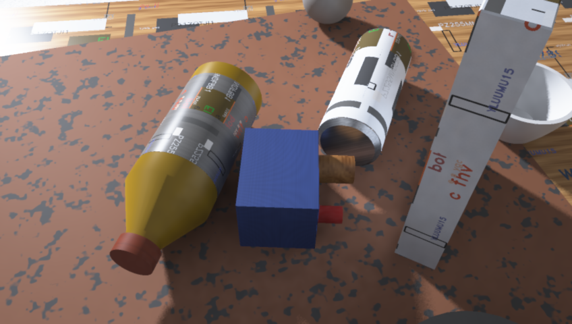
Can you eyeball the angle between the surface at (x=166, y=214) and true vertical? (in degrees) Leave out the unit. 43
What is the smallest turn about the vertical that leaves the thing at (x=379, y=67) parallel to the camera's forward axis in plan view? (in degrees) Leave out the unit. 19
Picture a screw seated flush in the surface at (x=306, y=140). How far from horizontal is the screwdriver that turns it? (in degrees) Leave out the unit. 90
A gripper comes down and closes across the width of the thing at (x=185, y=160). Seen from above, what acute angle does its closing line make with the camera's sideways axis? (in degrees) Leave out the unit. 16
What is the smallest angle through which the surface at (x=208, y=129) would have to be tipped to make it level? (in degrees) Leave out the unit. 28
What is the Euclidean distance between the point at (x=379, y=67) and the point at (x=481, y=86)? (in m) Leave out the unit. 0.190
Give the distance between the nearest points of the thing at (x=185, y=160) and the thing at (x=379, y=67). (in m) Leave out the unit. 0.054
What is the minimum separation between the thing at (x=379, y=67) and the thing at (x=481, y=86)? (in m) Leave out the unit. 0.039
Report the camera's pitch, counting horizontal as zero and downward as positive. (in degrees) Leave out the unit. 50
